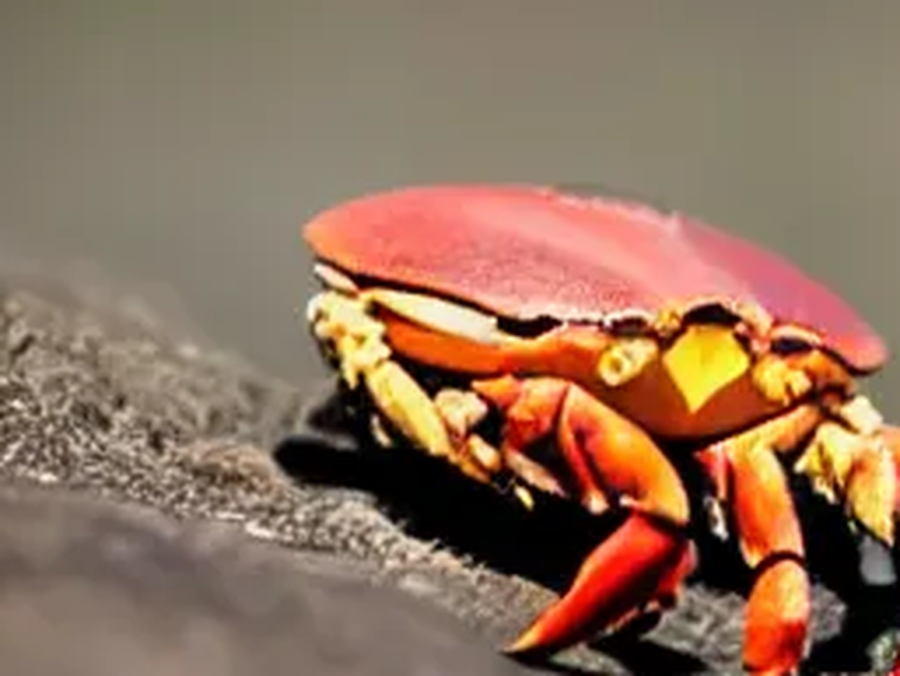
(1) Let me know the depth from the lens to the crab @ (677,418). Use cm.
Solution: 19.7 centimetres
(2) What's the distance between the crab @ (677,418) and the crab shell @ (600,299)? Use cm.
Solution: 1.0 centimetres
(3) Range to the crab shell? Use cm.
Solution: 19.6 centimetres
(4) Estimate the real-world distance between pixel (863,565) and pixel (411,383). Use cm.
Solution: 4.2 centimetres
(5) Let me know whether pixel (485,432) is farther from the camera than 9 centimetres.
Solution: yes
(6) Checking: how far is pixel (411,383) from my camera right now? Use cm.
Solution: 20.3 centimetres
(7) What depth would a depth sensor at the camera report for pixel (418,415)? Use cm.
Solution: 20.1 centimetres
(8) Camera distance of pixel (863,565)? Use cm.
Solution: 22.2 centimetres
